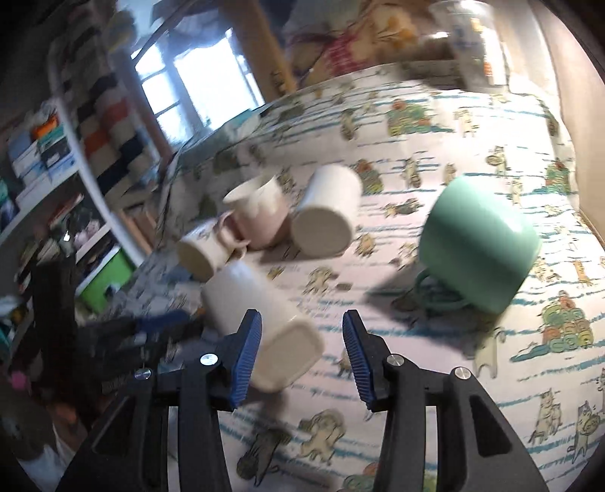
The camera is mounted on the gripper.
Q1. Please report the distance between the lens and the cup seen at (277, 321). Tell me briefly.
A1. About 14.3 cm from the camera.

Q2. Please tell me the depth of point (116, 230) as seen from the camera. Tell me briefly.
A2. Approximately 109.0 cm.

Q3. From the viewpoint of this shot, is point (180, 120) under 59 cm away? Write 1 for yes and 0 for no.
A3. 0

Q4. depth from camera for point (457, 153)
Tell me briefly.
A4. Estimated at 27.8 cm.

